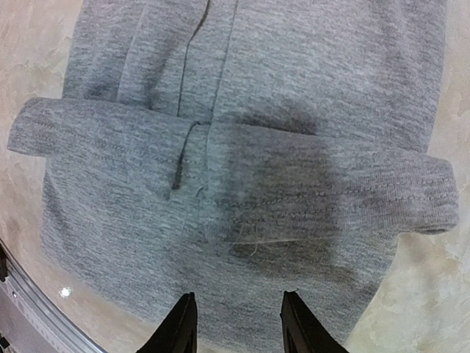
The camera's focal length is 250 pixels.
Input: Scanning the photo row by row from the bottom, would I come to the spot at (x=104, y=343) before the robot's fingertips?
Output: Yes
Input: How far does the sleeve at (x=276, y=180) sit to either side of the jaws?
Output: Right 1.4 centimetres
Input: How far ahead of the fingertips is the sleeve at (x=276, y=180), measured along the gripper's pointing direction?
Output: ~2.1 centimetres
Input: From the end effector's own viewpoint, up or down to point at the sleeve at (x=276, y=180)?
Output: Up
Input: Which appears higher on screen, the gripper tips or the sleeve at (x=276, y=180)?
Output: The sleeve at (x=276, y=180)
